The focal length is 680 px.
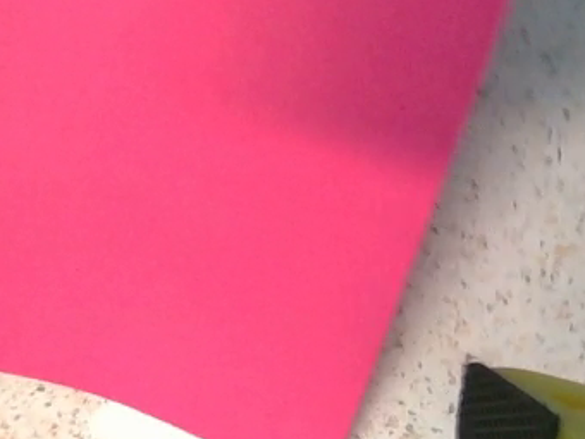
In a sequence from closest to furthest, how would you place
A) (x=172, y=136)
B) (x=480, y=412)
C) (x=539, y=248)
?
(x=480, y=412), (x=172, y=136), (x=539, y=248)

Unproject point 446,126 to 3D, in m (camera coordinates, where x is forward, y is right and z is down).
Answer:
(0.201, 0.044, -0.027)

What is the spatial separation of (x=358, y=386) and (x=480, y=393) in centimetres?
14.8

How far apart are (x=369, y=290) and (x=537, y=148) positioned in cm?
7.5

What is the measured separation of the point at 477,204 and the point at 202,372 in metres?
0.114

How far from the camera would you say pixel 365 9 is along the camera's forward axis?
0.193 metres

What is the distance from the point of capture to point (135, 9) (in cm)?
20.1

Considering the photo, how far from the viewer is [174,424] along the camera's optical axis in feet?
0.845

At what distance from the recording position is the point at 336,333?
23.3 cm

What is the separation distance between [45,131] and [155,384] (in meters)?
0.101

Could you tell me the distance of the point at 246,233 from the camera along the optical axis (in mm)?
224

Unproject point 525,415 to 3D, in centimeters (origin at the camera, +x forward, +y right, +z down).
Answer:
(8.3, 2.6, 2.2)

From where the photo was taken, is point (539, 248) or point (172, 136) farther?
point (539, 248)

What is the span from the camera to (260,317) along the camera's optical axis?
0.235 m

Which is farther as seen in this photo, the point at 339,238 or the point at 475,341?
the point at 475,341

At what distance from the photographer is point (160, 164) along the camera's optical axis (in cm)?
21.9

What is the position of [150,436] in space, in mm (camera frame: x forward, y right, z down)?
(281, -59, 89)

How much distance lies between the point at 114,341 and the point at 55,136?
78 mm

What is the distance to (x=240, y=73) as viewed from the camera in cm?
20.5

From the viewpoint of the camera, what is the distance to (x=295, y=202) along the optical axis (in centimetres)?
21.8

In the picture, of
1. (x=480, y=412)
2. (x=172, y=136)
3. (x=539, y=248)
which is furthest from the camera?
(x=539, y=248)

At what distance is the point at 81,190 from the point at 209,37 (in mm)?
70

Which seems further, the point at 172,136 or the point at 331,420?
the point at 331,420
